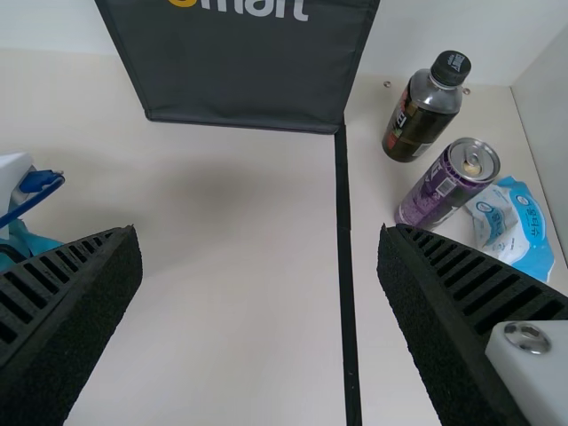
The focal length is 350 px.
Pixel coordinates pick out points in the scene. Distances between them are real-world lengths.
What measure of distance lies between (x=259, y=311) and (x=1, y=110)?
49.1cm

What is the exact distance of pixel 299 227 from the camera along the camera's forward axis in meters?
0.473

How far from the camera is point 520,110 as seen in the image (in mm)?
594

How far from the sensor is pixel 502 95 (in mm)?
613

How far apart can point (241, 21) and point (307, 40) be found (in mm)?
78

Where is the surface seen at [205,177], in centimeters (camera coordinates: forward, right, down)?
(49.5, -11.2, -4.9)

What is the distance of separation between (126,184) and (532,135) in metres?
0.635

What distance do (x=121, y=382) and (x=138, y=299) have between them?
0.298 feet

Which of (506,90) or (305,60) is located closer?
(305,60)

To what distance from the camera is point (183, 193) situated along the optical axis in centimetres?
48.3

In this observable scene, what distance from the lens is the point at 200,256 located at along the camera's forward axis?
0.446 m

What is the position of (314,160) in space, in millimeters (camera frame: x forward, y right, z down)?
(521, 45, -78)

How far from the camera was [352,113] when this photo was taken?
567 millimetres

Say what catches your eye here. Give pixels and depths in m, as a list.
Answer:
- white-and-blue packet (515, 227): 0.416 m
- dark bottle (425, 110): 0.429 m
- purple can (443, 187): 0.371 m

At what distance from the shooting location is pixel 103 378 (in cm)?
37.8

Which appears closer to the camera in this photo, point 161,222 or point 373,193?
point 161,222

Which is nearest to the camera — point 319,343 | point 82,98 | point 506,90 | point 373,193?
point 319,343

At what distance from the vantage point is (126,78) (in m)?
0.564
